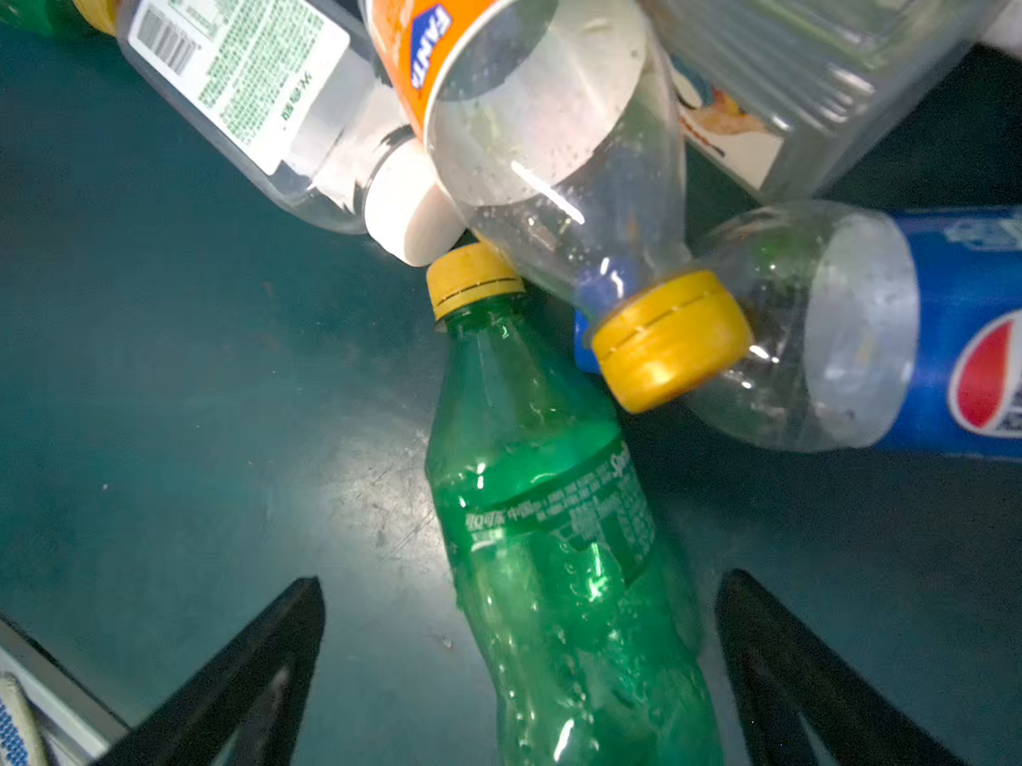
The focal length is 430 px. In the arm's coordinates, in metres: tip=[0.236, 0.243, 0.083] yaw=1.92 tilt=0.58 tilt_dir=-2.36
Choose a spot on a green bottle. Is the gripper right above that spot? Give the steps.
Green bottle: at (531, 474)
Going straight down, the gripper lands at: (518, 570)
Offset right in the image ≈ 0.004 m
Offset up in the image ≈ 0.022 m
Image right, in the arm's axes = (cos(yaw), sin(yaw)) = (cos(1.92), sin(1.92)) = (-0.342, 0.940)
Image up, in the arm's axes = (-sin(yaw), cos(yaw)) = (-0.940, -0.342)
Move = offset right × image right + offset up × image up = 0.004 × (-0.342, 0.940) + 0.022 × (-0.940, -0.342) = (-0.022, -0.004) m
New position = tip + move = (0.236, 0.243) + (-0.022, -0.004) = (0.214, 0.239) m
Distance to move = √((-0.022)² + (-0.004)²) = 0.022 m
Lined up (within 0.02 m)? 0.022 ≥ 0.02, so no
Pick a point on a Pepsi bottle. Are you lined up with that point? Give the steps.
Pepsi bottle: at (936, 336)
Going straight down, the gripper lands at: (518, 570)
Offset right in the image ≈ 0.086 m
Offset up in the image ≈ 0.052 m
Image right, in the arm's axes = (cos(yaw), sin(yaw)) = (cos(1.92), sin(1.92)) = (-0.342, 0.940)
Image up, in the arm's axes = (-sin(yaw), cos(yaw)) = (-0.940, -0.342)
Move = offset right × image right + offset up × image up = 0.086 × (-0.342, 0.940) + 0.052 × (-0.940, -0.342) = (-0.078, 0.063) m
New position = tip + move = (0.236, 0.243) + (-0.078, 0.063) = (0.158, 0.306) m
Distance to move = √((-0.078)² + 0.063²) = 0.100 m
Lined up (within 0.02 m)? 0.100 ≥ 0.02, so no
